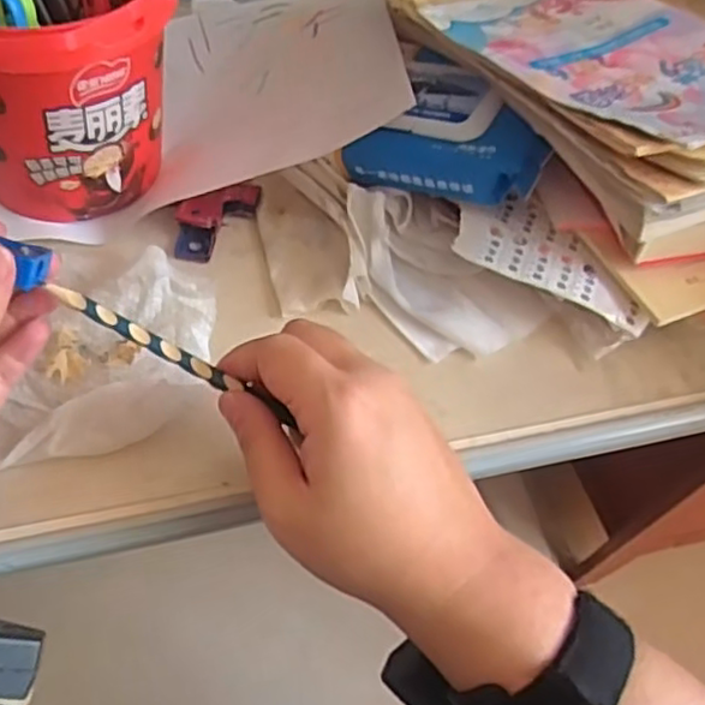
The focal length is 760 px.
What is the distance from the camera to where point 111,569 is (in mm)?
795

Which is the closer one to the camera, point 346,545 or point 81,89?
point 346,545

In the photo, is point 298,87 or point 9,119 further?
point 298,87

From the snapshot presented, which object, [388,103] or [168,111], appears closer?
[388,103]

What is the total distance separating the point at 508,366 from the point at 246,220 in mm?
169

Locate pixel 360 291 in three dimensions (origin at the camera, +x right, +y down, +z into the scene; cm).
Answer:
(0.3, -3.3, 41.6)

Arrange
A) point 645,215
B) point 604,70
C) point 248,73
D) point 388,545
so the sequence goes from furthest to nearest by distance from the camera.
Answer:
point 248,73 → point 604,70 → point 645,215 → point 388,545

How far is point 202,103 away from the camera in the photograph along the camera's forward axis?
484 mm

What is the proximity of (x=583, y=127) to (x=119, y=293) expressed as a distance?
23.7cm

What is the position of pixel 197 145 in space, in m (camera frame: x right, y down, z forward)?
(-0.095, -0.126, 0.453)

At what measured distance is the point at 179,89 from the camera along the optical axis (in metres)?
0.494

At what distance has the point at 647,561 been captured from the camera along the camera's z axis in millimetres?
1057

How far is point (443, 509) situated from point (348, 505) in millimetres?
37

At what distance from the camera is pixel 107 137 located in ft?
1.253

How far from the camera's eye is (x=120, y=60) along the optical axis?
352 millimetres

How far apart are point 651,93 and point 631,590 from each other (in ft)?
2.722

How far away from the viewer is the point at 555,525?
0.937 m

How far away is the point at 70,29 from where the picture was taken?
0.319 meters

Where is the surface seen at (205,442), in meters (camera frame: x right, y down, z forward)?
(-0.070, 0.043, 0.356)

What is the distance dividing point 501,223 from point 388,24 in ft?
0.529

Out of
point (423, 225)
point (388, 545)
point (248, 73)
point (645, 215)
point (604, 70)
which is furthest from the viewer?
point (248, 73)

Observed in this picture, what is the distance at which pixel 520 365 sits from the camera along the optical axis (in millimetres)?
410

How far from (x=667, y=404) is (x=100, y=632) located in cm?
62.4
